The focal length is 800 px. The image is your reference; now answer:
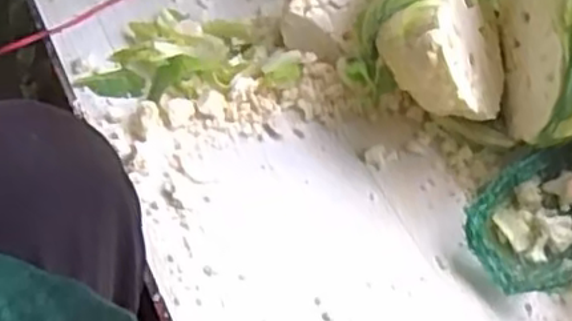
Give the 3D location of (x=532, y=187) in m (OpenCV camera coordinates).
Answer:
(0.179, 0.020, 0.571)

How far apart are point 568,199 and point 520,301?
0.285 ft

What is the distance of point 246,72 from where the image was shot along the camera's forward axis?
646 millimetres

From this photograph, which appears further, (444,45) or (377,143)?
(377,143)

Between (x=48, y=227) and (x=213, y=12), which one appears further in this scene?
(x=213, y=12)

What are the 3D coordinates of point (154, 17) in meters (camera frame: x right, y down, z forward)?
(-0.111, -0.121, 0.693)

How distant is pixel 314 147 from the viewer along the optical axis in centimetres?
62.2

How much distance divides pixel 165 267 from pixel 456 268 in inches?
7.82

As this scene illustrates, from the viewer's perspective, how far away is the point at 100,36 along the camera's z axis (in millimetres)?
698

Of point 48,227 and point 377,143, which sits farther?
point 377,143

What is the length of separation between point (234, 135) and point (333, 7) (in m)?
0.129

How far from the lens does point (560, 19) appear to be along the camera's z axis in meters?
0.532

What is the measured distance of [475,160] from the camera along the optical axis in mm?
600

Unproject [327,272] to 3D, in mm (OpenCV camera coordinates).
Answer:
(29, 75, 550)

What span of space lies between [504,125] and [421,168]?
0.256 ft

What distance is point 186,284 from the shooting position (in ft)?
1.798

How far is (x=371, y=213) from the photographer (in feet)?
1.905

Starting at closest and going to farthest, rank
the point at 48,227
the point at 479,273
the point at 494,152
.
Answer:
the point at 48,227
the point at 479,273
the point at 494,152

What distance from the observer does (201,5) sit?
724 mm

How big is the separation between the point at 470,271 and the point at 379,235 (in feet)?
0.222

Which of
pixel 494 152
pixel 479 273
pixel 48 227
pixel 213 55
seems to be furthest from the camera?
pixel 213 55

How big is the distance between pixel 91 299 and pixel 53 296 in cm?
1.8

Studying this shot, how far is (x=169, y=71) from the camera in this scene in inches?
25.29
